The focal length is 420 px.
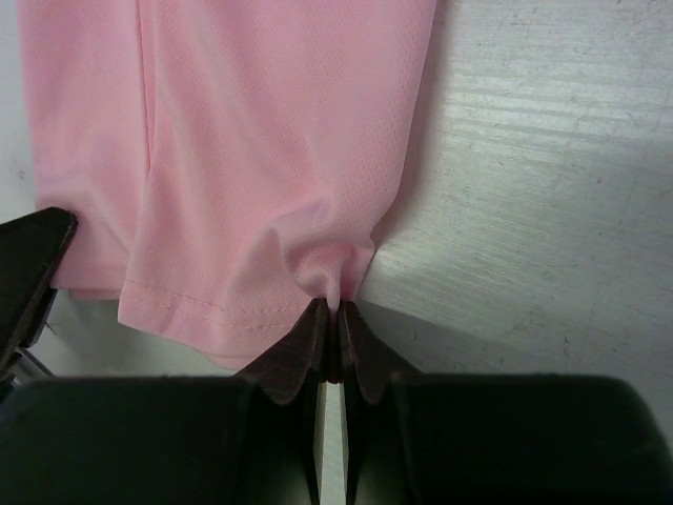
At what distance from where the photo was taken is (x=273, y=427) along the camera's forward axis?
0.150 feet

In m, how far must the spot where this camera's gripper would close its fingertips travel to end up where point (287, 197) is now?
0.042

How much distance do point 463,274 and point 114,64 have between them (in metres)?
0.188

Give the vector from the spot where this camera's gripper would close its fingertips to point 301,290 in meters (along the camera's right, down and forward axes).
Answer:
(-0.010, -0.004, 0.010)

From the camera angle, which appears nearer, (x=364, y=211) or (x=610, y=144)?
(x=610, y=144)

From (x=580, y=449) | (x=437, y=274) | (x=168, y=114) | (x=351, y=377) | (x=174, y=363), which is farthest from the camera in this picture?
(x=174, y=363)

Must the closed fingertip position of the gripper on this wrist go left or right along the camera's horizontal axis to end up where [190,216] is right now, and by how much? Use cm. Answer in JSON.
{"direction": "left", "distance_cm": 6.0}

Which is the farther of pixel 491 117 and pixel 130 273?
pixel 130 273

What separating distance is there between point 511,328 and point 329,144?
0.082 meters

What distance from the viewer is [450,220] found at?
12.7cm

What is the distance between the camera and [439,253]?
0.427ft

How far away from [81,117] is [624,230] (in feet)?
0.792

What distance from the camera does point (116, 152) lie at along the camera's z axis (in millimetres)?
202

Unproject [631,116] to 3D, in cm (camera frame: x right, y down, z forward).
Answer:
(7.2, -3.3, 9.9)

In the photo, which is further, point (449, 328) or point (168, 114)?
point (168, 114)

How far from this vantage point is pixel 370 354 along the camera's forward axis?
0.299 ft

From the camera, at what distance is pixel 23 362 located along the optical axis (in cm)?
31.3

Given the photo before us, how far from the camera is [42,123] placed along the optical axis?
22.4 cm

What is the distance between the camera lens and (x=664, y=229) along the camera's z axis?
9.9 cm

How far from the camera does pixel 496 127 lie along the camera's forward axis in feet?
0.379

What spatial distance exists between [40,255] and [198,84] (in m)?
0.121

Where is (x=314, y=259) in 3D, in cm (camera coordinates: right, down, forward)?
(-0.7, 0.3, 14.7)

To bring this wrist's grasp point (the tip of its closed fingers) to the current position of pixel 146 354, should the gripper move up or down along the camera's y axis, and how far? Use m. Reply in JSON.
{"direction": "down", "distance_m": 0.039}

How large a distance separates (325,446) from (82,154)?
18.8cm

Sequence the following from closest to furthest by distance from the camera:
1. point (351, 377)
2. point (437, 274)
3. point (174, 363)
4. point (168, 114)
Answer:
point (351, 377) → point (437, 274) → point (168, 114) → point (174, 363)

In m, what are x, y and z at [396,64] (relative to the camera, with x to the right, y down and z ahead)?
(0.019, -0.056, 0.124)

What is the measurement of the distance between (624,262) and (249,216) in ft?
0.413
